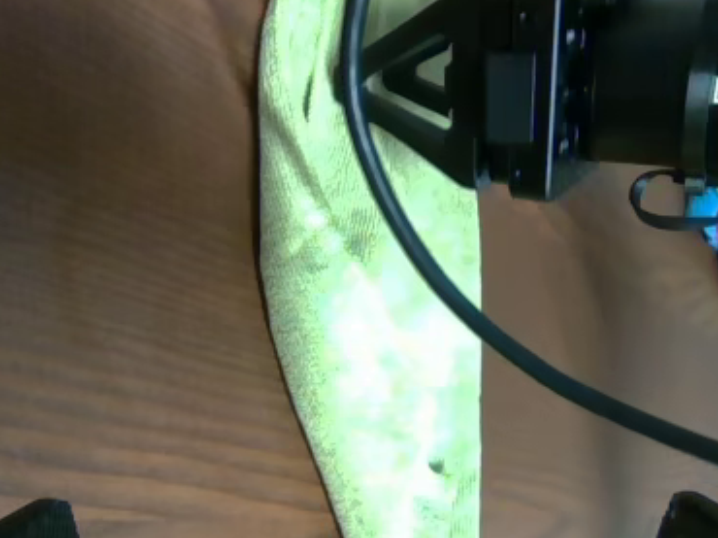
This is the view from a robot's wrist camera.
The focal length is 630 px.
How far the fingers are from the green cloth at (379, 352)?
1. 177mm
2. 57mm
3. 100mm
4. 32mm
1.
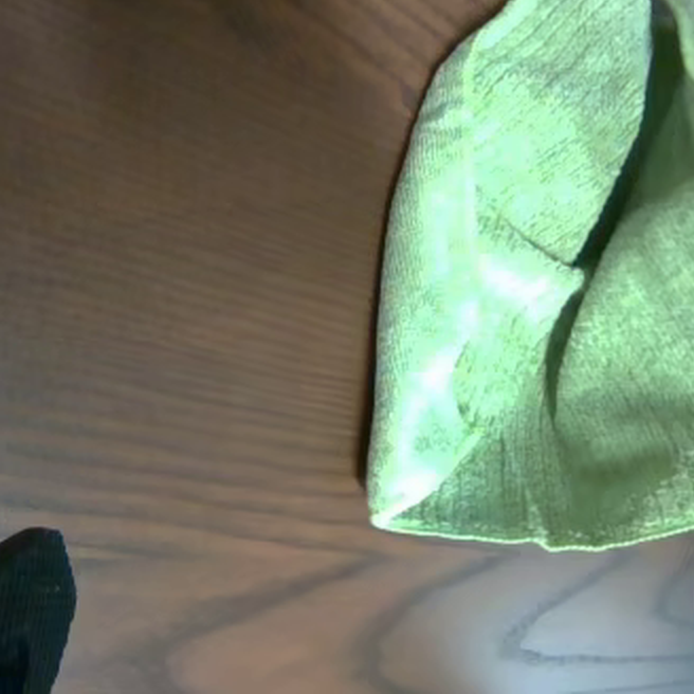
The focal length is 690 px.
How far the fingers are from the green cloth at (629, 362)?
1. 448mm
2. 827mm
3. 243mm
3.
